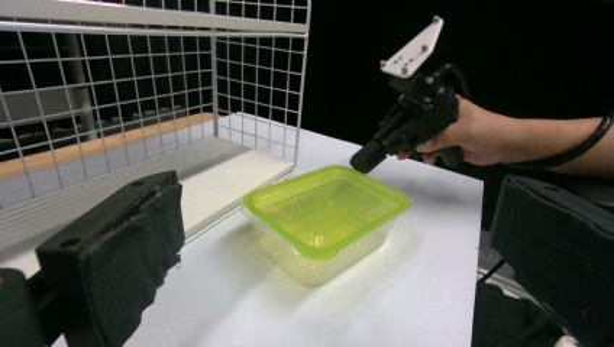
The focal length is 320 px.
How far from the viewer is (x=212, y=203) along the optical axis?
0.35 metres

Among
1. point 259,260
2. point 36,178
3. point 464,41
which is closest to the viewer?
point 259,260

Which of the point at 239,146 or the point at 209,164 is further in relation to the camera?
the point at 239,146

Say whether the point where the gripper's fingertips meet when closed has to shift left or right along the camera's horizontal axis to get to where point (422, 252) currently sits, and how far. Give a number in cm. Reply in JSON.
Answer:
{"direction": "right", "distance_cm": 11.2}

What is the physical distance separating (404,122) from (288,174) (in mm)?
176

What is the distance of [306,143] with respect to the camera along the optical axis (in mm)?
577

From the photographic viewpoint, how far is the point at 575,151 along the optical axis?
0.38 m

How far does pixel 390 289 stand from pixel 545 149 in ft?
0.90

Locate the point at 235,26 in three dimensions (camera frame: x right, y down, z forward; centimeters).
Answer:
(-6.6, -13.6, 29.0)

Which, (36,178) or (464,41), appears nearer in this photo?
(36,178)

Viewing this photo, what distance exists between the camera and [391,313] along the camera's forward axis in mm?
256

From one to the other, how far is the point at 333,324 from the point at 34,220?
0.936 feet

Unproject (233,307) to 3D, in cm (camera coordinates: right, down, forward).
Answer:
(-5.7, 10.5, 24.5)

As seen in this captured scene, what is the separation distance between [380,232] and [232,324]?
15.5 centimetres

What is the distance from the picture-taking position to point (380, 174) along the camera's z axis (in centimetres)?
49.7

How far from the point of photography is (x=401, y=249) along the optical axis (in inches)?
13.13

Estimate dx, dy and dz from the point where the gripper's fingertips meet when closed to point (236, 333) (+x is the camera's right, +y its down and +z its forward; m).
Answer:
(-0.060, 0.108, 0.112)

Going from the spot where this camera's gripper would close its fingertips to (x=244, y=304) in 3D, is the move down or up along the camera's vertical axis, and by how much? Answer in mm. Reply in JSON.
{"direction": "down", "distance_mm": 96}

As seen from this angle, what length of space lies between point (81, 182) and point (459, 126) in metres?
0.44

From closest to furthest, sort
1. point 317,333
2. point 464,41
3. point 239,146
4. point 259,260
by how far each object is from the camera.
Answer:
point 317,333, point 259,260, point 239,146, point 464,41

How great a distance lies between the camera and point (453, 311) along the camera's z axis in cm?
26.4

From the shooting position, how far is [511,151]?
0.38 meters

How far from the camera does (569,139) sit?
0.38 metres

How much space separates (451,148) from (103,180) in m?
0.42

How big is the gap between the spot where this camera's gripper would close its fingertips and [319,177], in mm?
242

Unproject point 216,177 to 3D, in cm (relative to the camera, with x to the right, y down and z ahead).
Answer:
(-11.5, 0.4, 39.8)

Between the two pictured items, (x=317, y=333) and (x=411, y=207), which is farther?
(x=411, y=207)
